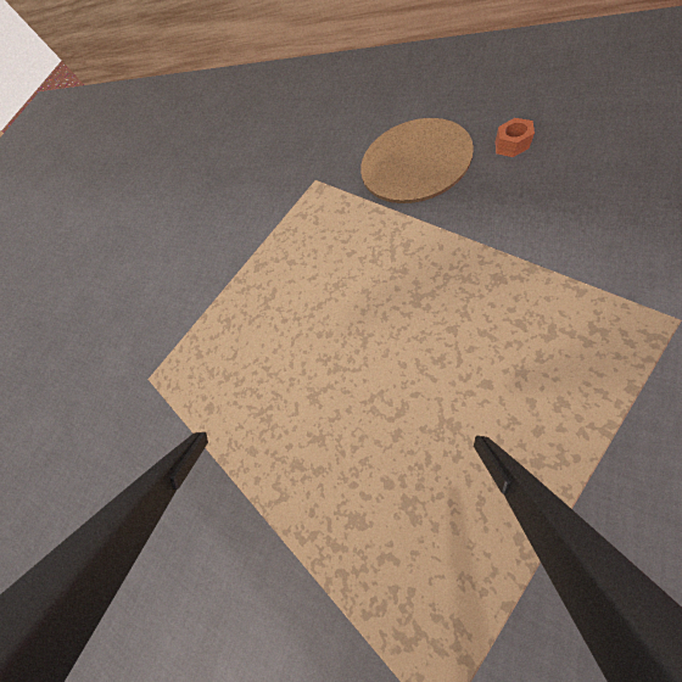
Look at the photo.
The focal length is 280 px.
Question: What distance is the nut near 518,143 from the camera at?
(A) 23.4 centimeters
(B) 49.6 centimeters
Answer: (A) 23.4 centimeters

Question: What distance is the box near 395,406 from the camera at?
(A) 1.9 centimeters
(B) 7.0 centimeters
(C) 13.6 centimeters
(D) 3.7 centimeters
Answer: (C) 13.6 centimeters

Question: What distance is the coaster near 417,160 from the camera at?
(A) 118.7 centimeters
(B) 249.8 centimeters
(C) 26.8 centimeters
(D) 56.4 centimeters
Answer: (C) 26.8 centimeters

Question: What distance is the spot at pixel 568,303 from the camera at?
(A) 8.3 centimeters
(B) 20.4 centimeters
(C) 13.0 centimeters
(D) 32.0 centimeters
Answer: (C) 13.0 centimeters

Question: What distance is the spot at pixel 17,368 from the camera at?
(A) 15.5 centimeters
(B) 69.8 centimeters
(C) 32.9 centimeters
Answer: (C) 32.9 centimeters

Question: What distance is the spot at pixel 614,205 from the camera at?
(A) 20.8 centimeters
(B) 61.8 centimeters
(C) 12.1 centimeters
(D) 35.9 centimeters
Answer: (A) 20.8 centimeters

